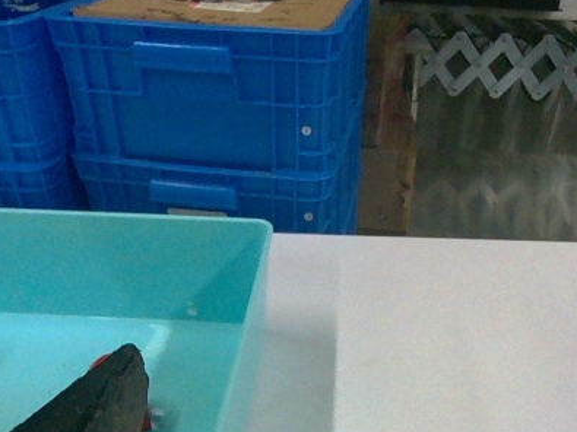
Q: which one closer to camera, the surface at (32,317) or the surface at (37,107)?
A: the surface at (32,317)
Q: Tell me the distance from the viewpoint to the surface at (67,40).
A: 64.8 cm
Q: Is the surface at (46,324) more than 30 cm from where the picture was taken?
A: yes
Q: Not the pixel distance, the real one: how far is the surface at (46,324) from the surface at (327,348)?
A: 23.6 cm
